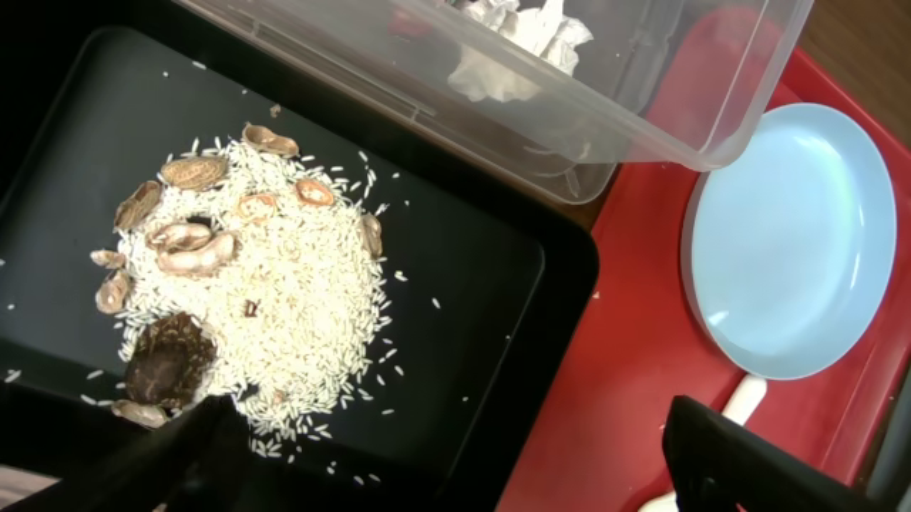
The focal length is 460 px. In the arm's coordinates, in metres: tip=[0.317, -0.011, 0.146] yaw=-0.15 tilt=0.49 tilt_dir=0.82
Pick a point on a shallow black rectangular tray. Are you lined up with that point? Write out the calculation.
Shallow black rectangular tray: pixel (491, 255)
Where the gripper would land: (369, 305)
Gap right in the image ≈ 0.069 m
Gap up in the image ≈ 0.026 m
Image right, in the arm's axes = (cos(yaw), sin(yaw)) = (cos(-0.15), sin(-0.15)) = (0.989, -0.149)
Image up, in the arm's axes = (-sin(yaw), cos(yaw)) = (0.149, 0.989)
Move = gap right × image right + gap up × image up = 0.069 × (0.989, -0.149) + 0.026 × (0.149, 0.989) = (0.072, 0.015) m
Target = tip + move = (0.317, -0.011) + (0.072, 0.015) = (0.389, 0.004) m
Distance to move = √(0.072² + 0.015²) = 0.074 m
Lined up (within 0.02 m)? 0.074 ≥ 0.02, so no
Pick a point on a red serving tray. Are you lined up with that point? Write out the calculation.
Red serving tray: pixel (644, 357)
Where the gripper would land: (369, 305)
Gap right in the image ≈ 0.176 m
Gap up in the image ≈ -0.042 m
Image right, in the arm's axes = (cos(yaw), sin(yaw)) = (cos(-0.15), sin(-0.15)) = (0.989, -0.149)
Image up, in the arm's axes = (-sin(yaw), cos(yaw)) = (0.149, 0.989)
Move = gap right × image right + gap up × image up = 0.176 × (0.989, -0.149) + (-0.042) × (0.149, 0.989) = (0.168, -0.068) m
Target = tip + move = (0.317, -0.011) + (0.168, -0.068) = (0.485, -0.079) m
Distance to move = √(0.168² + (-0.068)²) = 0.181 m
Lined up (within 0.02 m)? 0.181 ≥ 0.02, so no
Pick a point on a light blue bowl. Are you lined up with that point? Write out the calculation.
Light blue bowl: pixel (789, 255)
Where the gripper would land: (369, 305)
Gap right in the image ≈ 0.296 m
Gap up in the image ≈ 0.023 m
Image right, in the arm's axes = (cos(yaw), sin(yaw)) = (cos(-0.15), sin(-0.15)) = (0.989, -0.149)
Image up, in the arm's axes = (-sin(yaw), cos(yaw)) = (0.149, 0.989)
Move = gap right × image right + gap up × image up = 0.296 × (0.989, -0.149) + 0.023 × (0.149, 0.989) = (0.296, -0.021) m
Target = tip + move = (0.317, -0.011) + (0.296, -0.021) = (0.613, -0.032) m
Distance to move = √(0.296² + (-0.021)²) = 0.297 m
Lined up (within 0.02 m)? 0.297 ≥ 0.02, so no
